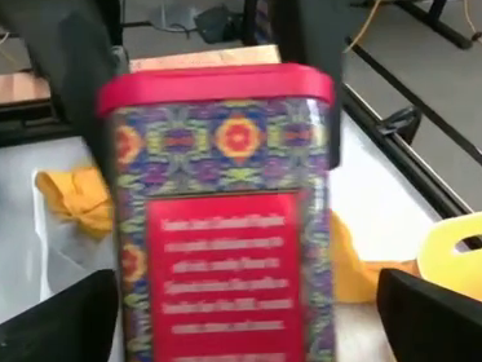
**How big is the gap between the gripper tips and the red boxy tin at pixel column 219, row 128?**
Around 4.7 centimeters.

